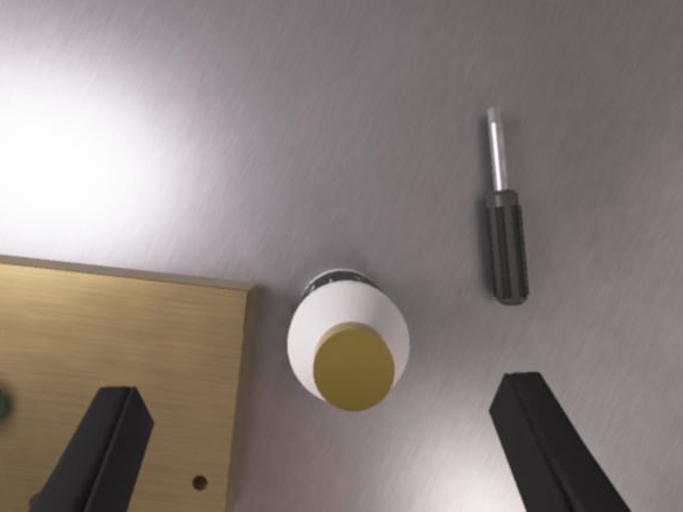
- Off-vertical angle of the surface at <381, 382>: 90 deg
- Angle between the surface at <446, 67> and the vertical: 90 deg
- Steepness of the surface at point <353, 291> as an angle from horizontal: 57 deg
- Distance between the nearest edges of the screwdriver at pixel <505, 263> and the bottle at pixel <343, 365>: 6.7 centimetres
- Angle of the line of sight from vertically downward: 4 deg
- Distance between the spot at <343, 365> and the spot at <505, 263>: 14.2 centimetres
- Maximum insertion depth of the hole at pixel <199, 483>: 0.7 centimetres
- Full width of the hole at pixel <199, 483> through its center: 0.9 centimetres
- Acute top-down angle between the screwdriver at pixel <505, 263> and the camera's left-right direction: 85 deg
